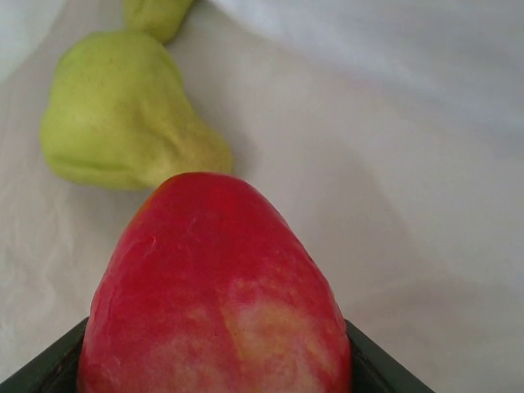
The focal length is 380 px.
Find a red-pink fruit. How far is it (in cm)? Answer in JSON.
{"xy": [214, 310], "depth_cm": 7.0}
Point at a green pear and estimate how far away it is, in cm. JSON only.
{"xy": [122, 110], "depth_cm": 14.7}
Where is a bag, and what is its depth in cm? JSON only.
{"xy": [408, 154], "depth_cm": 15.8}
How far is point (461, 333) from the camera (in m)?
0.137
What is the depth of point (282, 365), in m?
0.067
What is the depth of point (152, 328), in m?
0.069
